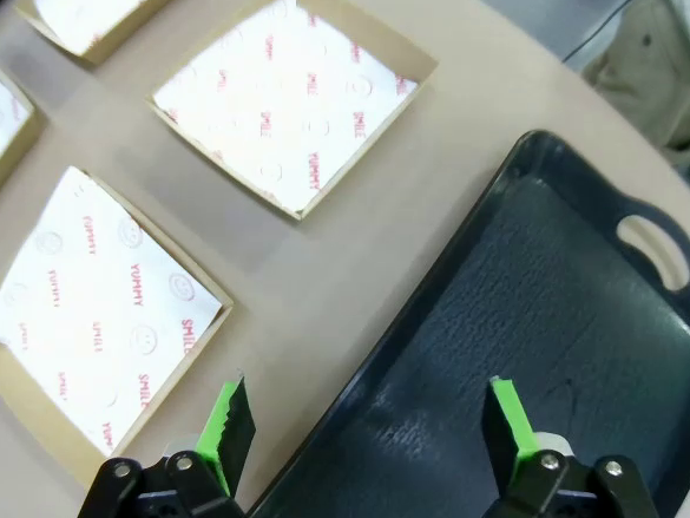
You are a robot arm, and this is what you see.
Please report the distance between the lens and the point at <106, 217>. 0.225m.
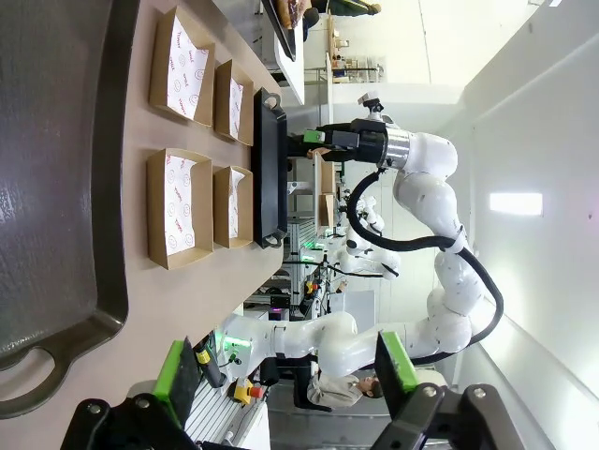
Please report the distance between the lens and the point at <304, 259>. 2.697m.
